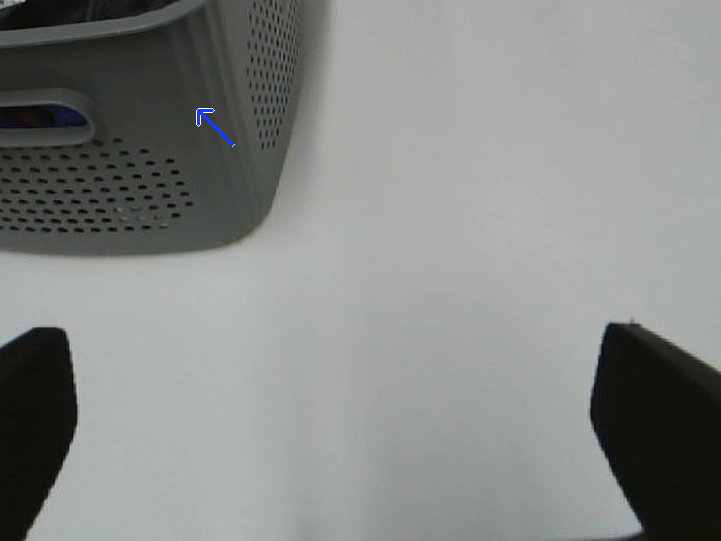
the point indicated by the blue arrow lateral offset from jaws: 6.5 centimetres left.
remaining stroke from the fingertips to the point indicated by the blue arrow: 22.2 centimetres.
